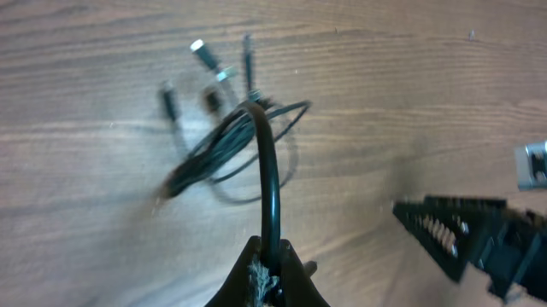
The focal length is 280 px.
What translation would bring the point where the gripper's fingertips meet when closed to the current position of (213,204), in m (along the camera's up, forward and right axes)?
(-0.021, 0.206, -0.065)

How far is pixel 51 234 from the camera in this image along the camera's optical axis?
246 millimetres

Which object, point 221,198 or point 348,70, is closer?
point 221,198

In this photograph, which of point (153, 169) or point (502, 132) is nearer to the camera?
point (153, 169)

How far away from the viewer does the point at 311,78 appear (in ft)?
1.195

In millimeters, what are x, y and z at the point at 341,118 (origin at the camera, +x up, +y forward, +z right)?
(47, 375, 90)

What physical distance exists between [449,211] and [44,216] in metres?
0.356

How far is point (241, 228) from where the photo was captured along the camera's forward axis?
310mm

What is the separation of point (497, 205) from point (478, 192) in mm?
197

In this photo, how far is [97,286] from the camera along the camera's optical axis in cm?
25.5

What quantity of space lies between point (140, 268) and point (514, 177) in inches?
24.34

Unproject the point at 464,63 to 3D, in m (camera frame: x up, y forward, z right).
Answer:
(0.160, 0.484, 0.335)

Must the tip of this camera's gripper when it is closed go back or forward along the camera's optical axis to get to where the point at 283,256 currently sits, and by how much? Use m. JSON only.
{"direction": "back", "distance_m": 0.018}

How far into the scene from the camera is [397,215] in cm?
27.7

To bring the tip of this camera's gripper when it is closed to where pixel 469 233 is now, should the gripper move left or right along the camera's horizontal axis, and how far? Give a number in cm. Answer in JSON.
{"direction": "right", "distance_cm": 15.8}

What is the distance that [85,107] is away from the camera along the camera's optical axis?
267mm

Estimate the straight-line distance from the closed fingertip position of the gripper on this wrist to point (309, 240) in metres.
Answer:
0.258

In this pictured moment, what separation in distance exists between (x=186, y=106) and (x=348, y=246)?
0.263m

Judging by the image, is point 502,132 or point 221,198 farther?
point 502,132

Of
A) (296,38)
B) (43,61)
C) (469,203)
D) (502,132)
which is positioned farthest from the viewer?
(502,132)

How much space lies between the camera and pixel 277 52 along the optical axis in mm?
350

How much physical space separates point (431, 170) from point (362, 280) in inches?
7.93

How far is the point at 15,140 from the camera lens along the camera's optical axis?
244 millimetres

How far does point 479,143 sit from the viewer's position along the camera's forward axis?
0.477m

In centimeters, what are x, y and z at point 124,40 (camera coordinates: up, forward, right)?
(11.8, 28.6, -15.6)

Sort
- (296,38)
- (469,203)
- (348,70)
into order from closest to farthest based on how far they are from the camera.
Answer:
(469,203)
(296,38)
(348,70)

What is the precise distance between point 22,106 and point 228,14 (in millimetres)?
229
